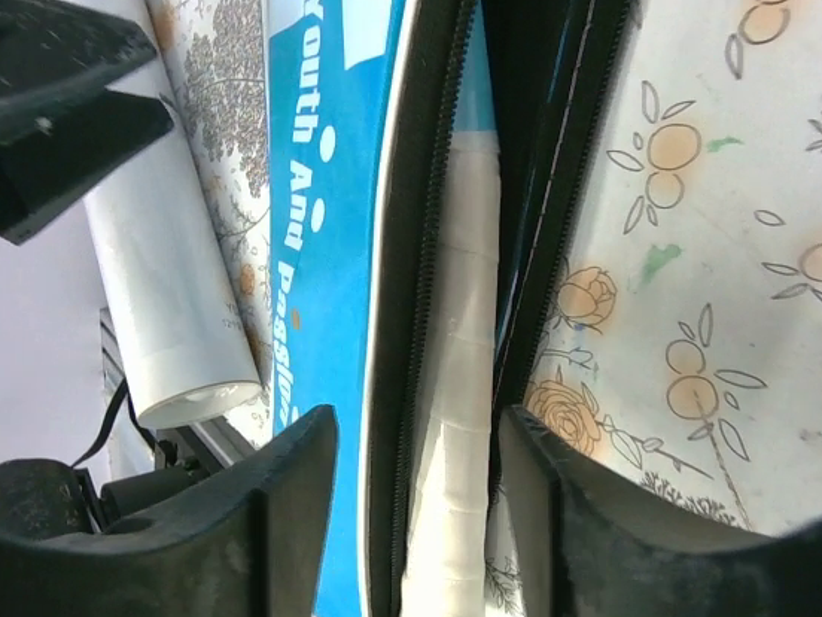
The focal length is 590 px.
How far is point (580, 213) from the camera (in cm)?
16.0
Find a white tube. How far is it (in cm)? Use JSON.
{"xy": [185, 352], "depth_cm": 29.2}
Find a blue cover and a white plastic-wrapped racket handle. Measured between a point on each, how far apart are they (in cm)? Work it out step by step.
Blue cover: at (328, 106), depth: about 19.4 cm
White plastic-wrapped racket handle: at (443, 580), depth: about 17.9 cm
Offset in the image plane: about 15.7 cm
Depth offset = 19.4 - 17.9 = 1.5 cm
Distance = sqrt(offset in the image plane^2 + depth offset^2) = sqrt(15.7^2 + 1.5^2) = 15.8 cm
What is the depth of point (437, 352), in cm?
16.4
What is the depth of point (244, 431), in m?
0.359
